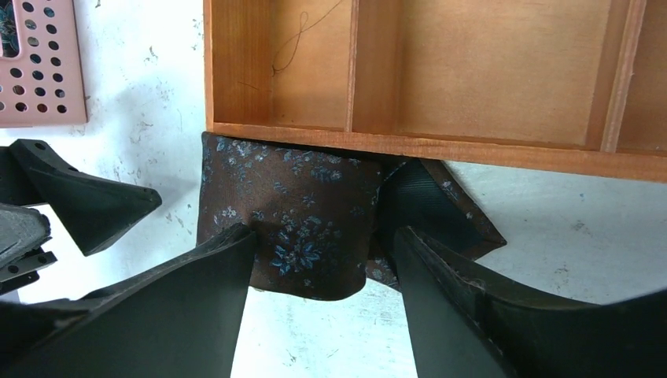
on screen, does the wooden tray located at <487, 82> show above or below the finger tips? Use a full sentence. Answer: The wooden tray located at <487, 82> appears above the finger tips in the image.
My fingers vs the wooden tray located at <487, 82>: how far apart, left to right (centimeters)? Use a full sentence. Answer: The lateral offset of the wooden tray located at <487, 82> from the gripper fingertips is 7.0 centimeters to the right.
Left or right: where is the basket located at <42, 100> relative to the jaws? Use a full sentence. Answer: With the gripper as reference, the basket located at <42, 100> sits to the left.
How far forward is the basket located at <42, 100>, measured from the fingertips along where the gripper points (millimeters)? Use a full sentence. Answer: Measured along the approach axis, the fingertips are short of the basket located at <42, 100> by 185 millimeters.
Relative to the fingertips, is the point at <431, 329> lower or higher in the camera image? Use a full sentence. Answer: The point at <431, 329> is lower in the camera image.
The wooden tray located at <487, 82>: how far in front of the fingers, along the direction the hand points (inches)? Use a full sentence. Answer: In the gripper's forward direction, the gap from the tips to the wooden tray located at <487, 82> measures 1.8 inches.
